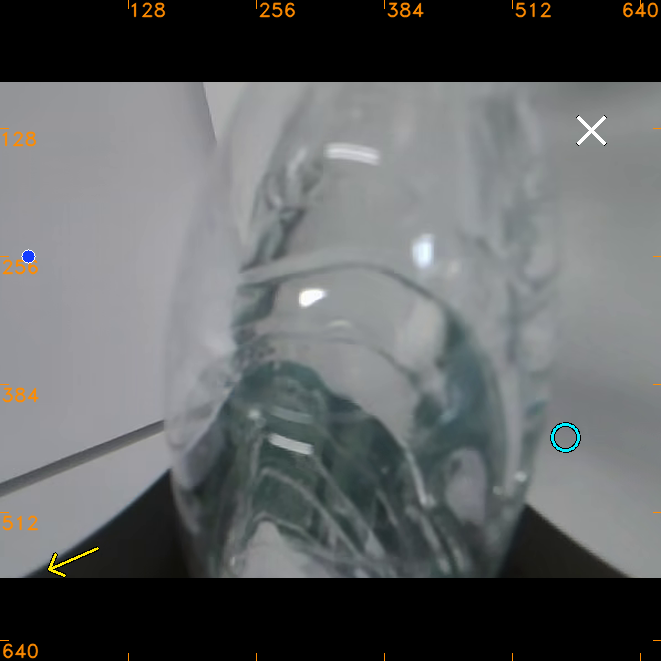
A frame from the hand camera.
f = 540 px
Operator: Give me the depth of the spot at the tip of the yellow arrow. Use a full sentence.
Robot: From the viewpoint of this photo, the spot at the tip of the yellow arrow is 2.7 inches away.
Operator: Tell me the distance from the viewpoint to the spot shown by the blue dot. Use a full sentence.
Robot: The spot shown by the blue dot appears at a camera distance of 13.1 inches.
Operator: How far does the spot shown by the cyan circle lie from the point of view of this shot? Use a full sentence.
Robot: The spot shown by the cyan circle appears at a camera distance of 9.9 inches.
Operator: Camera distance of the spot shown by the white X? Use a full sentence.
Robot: The z-distance from the camera to the spot shown by the white X is 8.0 inches.
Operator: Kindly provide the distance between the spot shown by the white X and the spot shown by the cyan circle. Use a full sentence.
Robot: The distance separating the spot shown by the white X and the spot shown by the cyan circle is roughly 5.2 inches.
